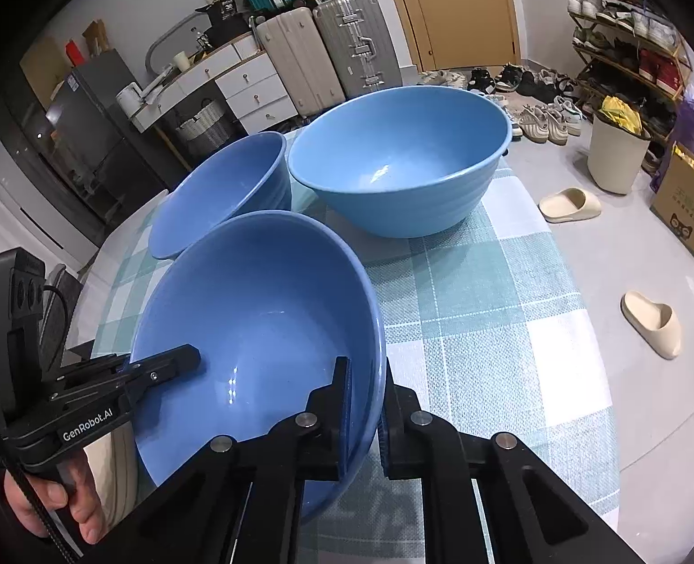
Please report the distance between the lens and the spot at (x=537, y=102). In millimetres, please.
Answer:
1016 mm
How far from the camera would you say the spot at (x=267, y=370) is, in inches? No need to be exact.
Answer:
7 in
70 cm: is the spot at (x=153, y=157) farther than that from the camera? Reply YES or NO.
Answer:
YES
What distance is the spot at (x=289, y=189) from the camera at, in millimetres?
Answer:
245 mm
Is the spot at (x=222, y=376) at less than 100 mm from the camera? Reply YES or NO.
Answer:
NO
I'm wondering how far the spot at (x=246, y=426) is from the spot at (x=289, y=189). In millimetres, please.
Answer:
203 mm
